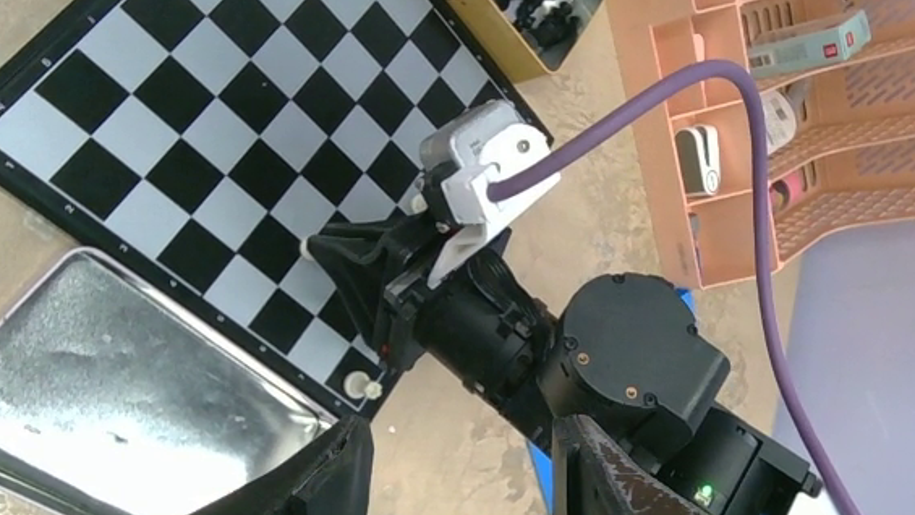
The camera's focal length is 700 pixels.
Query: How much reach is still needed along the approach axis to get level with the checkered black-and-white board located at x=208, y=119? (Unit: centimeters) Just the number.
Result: 26.6
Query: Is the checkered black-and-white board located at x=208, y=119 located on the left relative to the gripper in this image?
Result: Yes
